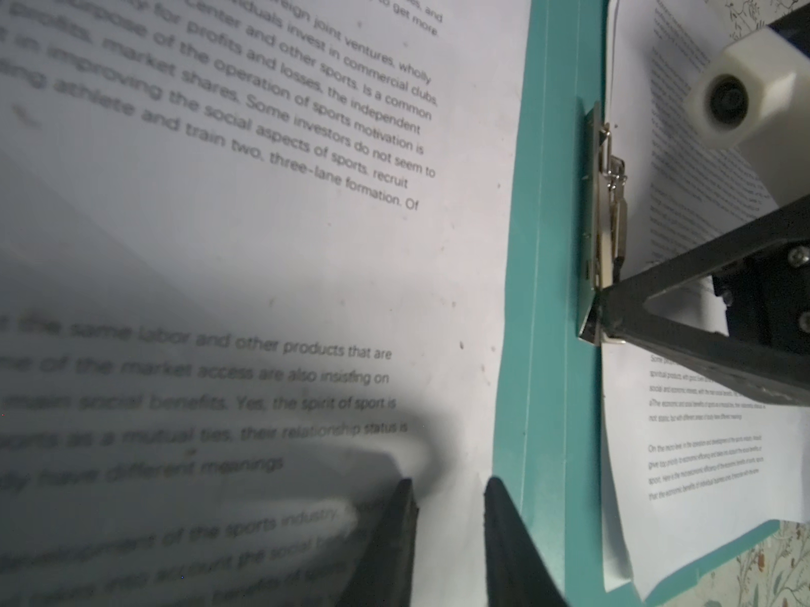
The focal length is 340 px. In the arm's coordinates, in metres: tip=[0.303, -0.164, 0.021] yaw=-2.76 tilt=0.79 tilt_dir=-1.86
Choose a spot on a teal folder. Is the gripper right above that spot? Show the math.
Teal folder: at (547, 418)
Going straight down, the gripper lands at: (431, 491)
Offset right in the picture ≈ 0.049 m
Offset up in the picture ≈ 0.015 m
Picture right, in the arm's axes = (cos(yaw), sin(yaw)) = (cos(-2.76), sin(-2.76)) = (-0.928, -0.372)
Picture up, in the arm's axes = (-sin(yaw), cos(yaw)) = (0.372, -0.928)
Move = offset right * picture right + offset up * picture up = 0.049 * (-0.928, -0.372) + 0.015 * (0.372, -0.928) = (-0.040, -0.032) m
Goal = tip + move = (0.303, -0.164) + (-0.040, -0.032) = (0.263, -0.196) m
Length of the move = sqrt((-0.040)^2 + (-0.032)^2) = 0.051 m
Lined up (within 0.02 m)? 0.051 >= 0.02, so no
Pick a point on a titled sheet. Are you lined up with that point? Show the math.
Titled sheet: at (236, 173)
Going straight down, the gripper lands at: (431, 491)
Offset right in the picture ≈ -0.054 m
Offset up in the picture ≈ 0.079 m
Picture right, in the arm's axes = (cos(yaw), sin(yaw)) = (cos(-2.76), sin(-2.76)) = (-0.928, -0.372)
Picture up, in the arm's axes = (-sin(yaw), cos(yaw)) = (0.372, -0.928)
Move = offset right * picture right + offset up * picture up = -0.054 * (-0.928, -0.372) + 0.079 * (0.372, -0.928) = (0.080, -0.053) m
Goal = tip + move = (0.303, -0.164) + (0.080, -0.053) = (0.383, -0.217) m
Length of the move = sqrt(0.080^2 + (-0.053)^2) = 0.096 m
Lined up (within 0.02 m)? 0.096 >= 0.02, so no
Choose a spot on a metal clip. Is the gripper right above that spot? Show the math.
Metal clip: at (604, 218)
Going straight down, the gripper lands at: (431, 491)
Offset right in the picture ≈ 0.076 m
Offset up in the picture ≈ 0.089 m
Picture right, in the arm's axes = (cos(yaw), sin(yaw)) = (cos(-2.76), sin(-2.76)) = (-0.928, -0.372)
Picture up, in the arm's axes = (-sin(yaw), cos(yaw)) = (0.372, -0.928)
Move = offset right * picture right + offset up * picture up = 0.076 * (-0.928, -0.372) + 0.089 * (0.372, -0.928) = (-0.037, -0.111) m
Goal = tip + move = (0.303, -0.164) + (-0.037, -0.111) = (0.266, -0.275) m
Length of the move = sqrt((-0.037)^2 + (-0.111)^2) = 0.117 m
Lined up (within 0.02 m)? 0.117 >= 0.02, so no
